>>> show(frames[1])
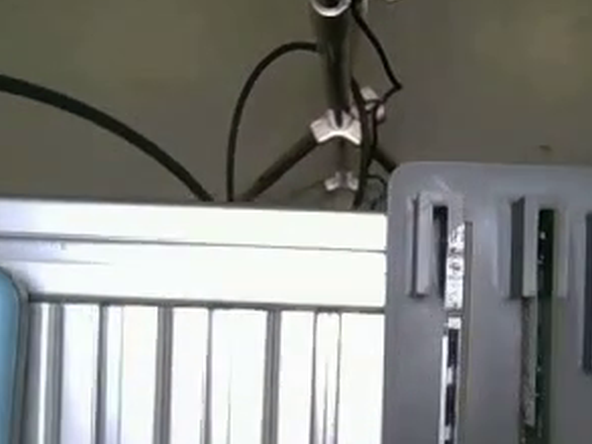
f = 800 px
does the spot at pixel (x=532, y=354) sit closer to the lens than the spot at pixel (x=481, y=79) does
Yes
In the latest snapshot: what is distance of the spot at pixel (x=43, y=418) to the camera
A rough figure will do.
30 centimeters
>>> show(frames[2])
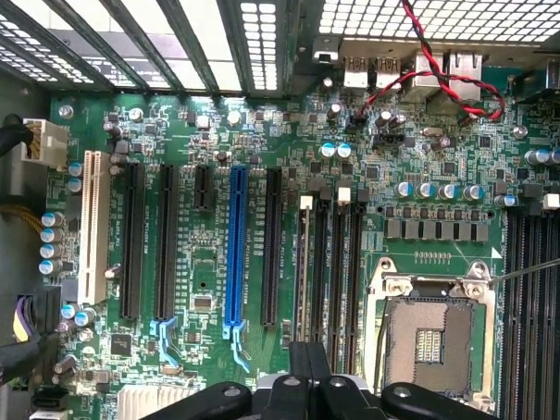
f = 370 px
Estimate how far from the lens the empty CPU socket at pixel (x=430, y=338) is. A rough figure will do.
21 centimeters
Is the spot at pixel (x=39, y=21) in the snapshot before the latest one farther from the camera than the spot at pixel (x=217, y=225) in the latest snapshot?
Yes
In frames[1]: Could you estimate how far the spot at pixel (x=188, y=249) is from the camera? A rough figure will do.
30 centimeters
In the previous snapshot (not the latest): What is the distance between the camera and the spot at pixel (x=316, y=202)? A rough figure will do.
112 centimeters
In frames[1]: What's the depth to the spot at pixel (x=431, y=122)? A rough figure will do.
116 centimeters
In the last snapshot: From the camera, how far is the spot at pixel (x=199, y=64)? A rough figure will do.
18 centimeters
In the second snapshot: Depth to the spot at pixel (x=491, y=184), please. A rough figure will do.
22 centimeters
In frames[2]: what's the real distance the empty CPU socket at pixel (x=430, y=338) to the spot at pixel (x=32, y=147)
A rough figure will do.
25 centimeters
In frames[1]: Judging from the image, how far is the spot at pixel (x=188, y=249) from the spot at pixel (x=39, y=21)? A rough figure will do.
103 centimeters
